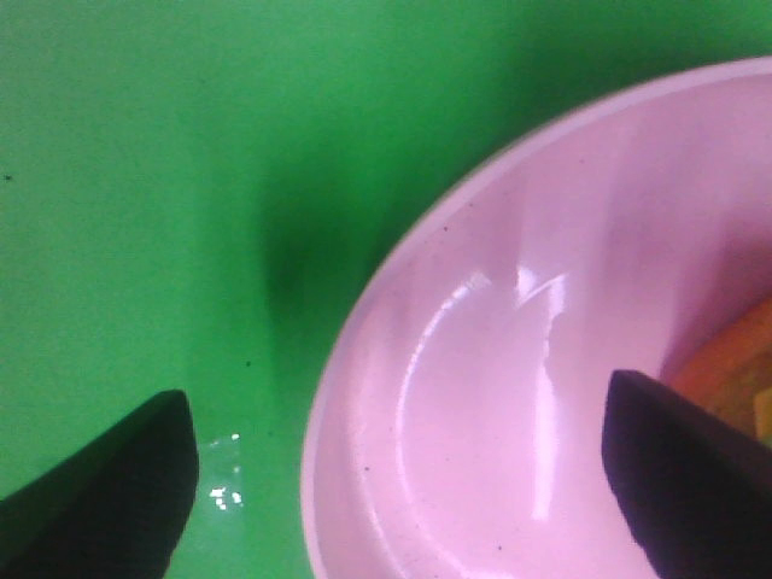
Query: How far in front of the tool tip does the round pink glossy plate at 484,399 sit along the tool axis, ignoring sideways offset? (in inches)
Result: 1 inch
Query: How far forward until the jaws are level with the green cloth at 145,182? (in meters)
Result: 0.03 meters
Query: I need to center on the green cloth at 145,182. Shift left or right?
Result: left
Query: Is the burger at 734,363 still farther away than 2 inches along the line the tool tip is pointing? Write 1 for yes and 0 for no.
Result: 0
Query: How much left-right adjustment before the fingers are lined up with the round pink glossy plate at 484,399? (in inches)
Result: right 1 inch
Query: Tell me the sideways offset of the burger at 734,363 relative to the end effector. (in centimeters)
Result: right 8 centimeters
